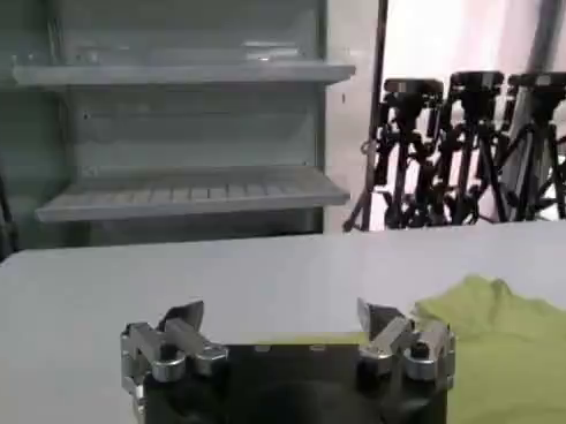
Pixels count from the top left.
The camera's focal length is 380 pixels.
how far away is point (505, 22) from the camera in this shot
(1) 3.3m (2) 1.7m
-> 2
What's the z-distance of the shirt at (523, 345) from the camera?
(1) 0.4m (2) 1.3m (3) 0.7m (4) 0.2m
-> 1
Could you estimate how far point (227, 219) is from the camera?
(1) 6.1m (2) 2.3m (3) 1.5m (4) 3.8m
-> 3
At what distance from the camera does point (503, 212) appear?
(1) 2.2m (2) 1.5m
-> 2
